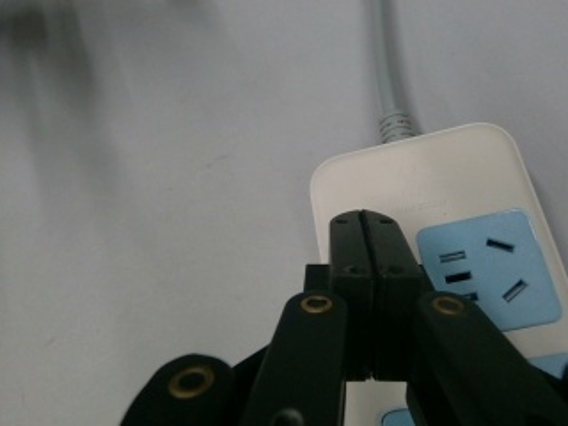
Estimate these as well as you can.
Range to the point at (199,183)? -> ~0.185m
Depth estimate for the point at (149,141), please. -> ~0.203m
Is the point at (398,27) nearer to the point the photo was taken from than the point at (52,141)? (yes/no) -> yes
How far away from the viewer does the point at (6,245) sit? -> ~0.207m
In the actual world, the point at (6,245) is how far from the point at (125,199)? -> ~0.068m
